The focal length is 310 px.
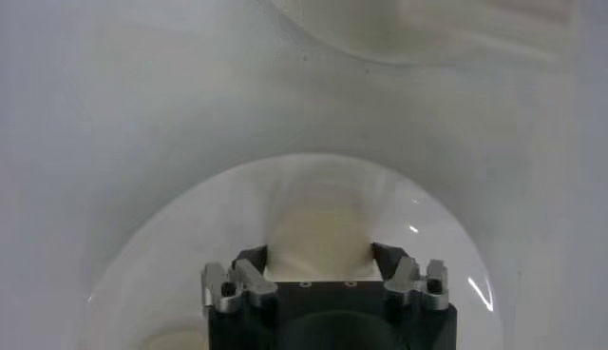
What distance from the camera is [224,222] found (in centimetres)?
21.0

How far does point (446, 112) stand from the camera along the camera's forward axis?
0.863 ft

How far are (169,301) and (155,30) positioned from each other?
0.18m

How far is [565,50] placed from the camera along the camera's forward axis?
28.7 cm

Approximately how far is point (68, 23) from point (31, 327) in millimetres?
200

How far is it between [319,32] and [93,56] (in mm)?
159

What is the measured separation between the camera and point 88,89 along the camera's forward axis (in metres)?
0.21

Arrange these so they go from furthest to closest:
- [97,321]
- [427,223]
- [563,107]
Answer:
[563,107]
[427,223]
[97,321]

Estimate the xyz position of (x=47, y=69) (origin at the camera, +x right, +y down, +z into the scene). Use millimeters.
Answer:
(-169, -72, 202)

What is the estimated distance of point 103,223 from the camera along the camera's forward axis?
0.689 ft

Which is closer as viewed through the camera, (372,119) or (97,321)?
(97,321)

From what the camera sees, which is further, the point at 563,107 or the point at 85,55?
the point at 563,107

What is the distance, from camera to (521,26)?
0.28 m

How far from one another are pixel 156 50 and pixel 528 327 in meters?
0.39

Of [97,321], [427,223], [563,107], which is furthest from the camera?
[563,107]

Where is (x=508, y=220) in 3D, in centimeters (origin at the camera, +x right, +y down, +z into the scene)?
(18.0, 3.5, 27.7)

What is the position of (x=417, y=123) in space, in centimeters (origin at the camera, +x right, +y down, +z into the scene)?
(9.2, -4.8, 25.8)

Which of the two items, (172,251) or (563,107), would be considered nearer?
(172,251)

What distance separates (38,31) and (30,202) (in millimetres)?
110

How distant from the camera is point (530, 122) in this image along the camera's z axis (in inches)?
11.05

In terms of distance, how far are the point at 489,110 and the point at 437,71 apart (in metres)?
0.06

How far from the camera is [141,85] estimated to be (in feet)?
0.70

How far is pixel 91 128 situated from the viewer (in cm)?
20.8
